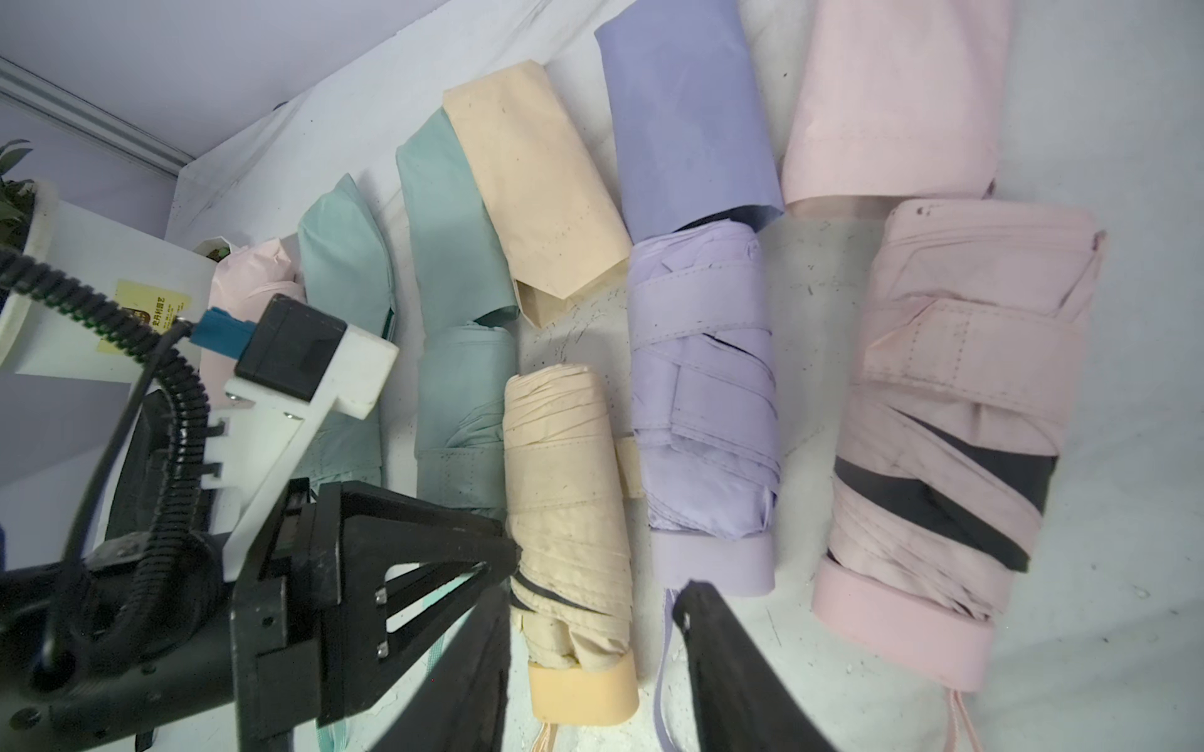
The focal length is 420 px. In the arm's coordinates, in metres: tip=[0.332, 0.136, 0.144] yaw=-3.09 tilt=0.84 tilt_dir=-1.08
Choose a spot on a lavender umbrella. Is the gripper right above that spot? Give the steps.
Lavender umbrella: pixel (703, 391)
Spot straight below the gripper: (699, 558)
Error right in the picture ≈ 0.008 m
Error up in the picture ≈ 0.067 m
Picture right, in the arm's axes = (cos(yaw), sin(yaw)) = (cos(-3.09), sin(-3.09)) = (-0.999, -0.052)
Picture up, in the arm's axes = (-sin(yaw), cos(yaw)) = (0.052, -0.999)
Move = error right × picture right + error up × picture up = 0.008 × (-0.999, -0.052) + 0.067 × (0.052, -0.999) = (-0.005, -0.067) m
Goal = tip + move = (0.332, 0.136) + (-0.005, -0.067) = (0.327, 0.069) m
Length of the move = √((-0.005)² + (-0.067)²) = 0.067 m
Lined up (within 0.02 m)? 0.067 ≥ 0.02, so no
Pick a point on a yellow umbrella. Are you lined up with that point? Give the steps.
Yellow umbrella: pixel (567, 494)
Spot straight below the gripper: (699, 558)
Error right in the picture ≈ -0.058 m
Error up in the picture ≈ 0.025 m
Picture right, in the arm's axes = (cos(yaw), sin(yaw)) = (cos(-3.09), sin(-3.09)) = (-0.999, -0.052)
Picture up, in the arm's axes = (-sin(yaw), cos(yaw)) = (0.052, -0.999)
Move = error right × picture right + error up × picture up = -0.058 × (-0.999, -0.052) + 0.025 × (0.052, -0.999) = (0.059, -0.022) m
Goal = tip + move = (0.332, 0.136) + (0.059, -0.022) = (0.391, 0.114) m
Length of the move = √(0.059² + (-0.022)²) = 0.063 m
Lined up (within 0.02 m)? 0.063 ≥ 0.02, so no
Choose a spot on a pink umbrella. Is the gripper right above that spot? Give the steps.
Pink umbrella: pixel (957, 422)
Spot straight below the gripper: (699, 558)
Error right in the picture ≈ 0.095 m
Error up in the picture ≈ 0.048 m
Picture right, in the arm's axes = (cos(yaw), sin(yaw)) = (cos(-3.09), sin(-3.09)) = (-0.999, -0.052)
Picture up, in the arm's axes = (-sin(yaw), cos(yaw)) = (0.052, -0.999)
Move = error right × picture right + error up × picture up = 0.095 × (-0.999, -0.052) + 0.048 × (0.052, -0.999) = (-0.092, -0.053) m
Goal = tip + move = (0.332, 0.136) + (-0.092, -0.053) = (0.240, 0.083) m
Length of the move = √((-0.092)² + (-0.053)²) = 0.106 m
Lined up (within 0.02 m)? 0.106 ≥ 0.02, so no
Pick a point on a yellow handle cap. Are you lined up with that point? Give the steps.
Yellow handle cap: pixel (582, 690)
Spot straight below the gripper: (699, 558)
Error right in the picture ≈ -0.055 m
Error up in the picture ≈ -0.054 m
Picture right, in the arm's axes = (cos(yaw), sin(yaw)) = (cos(-3.09), sin(-3.09)) = (-0.999, -0.052)
Picture up, in the arm's axes = (-sin(yaw), cos(yaw)) = (0.052, -0.999)
Move = error right × picture right + error up × picture up = -0.055 × (-0.999, -0.052) + (-0.054) × (0.052, -0.999) = (0.052, 0.057) m
Goal = tip + move = (0.332, 0.136) + (0.052, 0.057) = (0.384, 0.193) m
Length of the move = √(0.052² + 0.057²) = 0.077 m
Lined up (within 0.02 m)? 0.077 ≥ 0.02, so no
